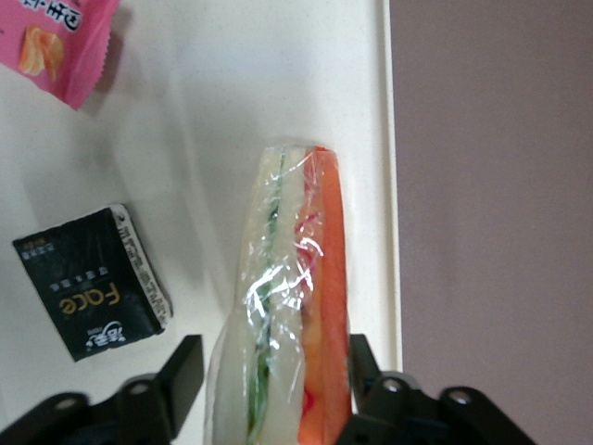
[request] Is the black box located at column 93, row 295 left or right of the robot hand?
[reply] Looks like left.
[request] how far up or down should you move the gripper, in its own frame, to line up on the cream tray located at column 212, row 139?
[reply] The up/down move of the end effector in its own frame that lines it up with the cream tray located at column 212, row 139 is 9.3 cm up.
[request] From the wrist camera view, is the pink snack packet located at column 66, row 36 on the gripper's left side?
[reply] Yes.
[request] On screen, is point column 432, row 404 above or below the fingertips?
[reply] In the photo, point column 432, row 404 is below the fingertips.
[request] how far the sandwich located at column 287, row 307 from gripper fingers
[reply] 2.7 cm from the fingertips.
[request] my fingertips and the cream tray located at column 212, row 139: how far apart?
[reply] Roughly 11.6 cm.
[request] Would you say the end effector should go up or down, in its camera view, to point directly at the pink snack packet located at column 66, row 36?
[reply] Head up to aim at the pink snack packet located at column 66, row 36.
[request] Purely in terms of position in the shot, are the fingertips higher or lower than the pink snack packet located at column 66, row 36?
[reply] The fingertips are lower in the shot.
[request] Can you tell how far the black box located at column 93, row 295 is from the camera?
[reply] The depth is 18.2 cm.
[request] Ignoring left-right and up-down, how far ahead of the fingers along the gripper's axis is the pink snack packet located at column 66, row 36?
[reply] That'd be 2.0 cm.
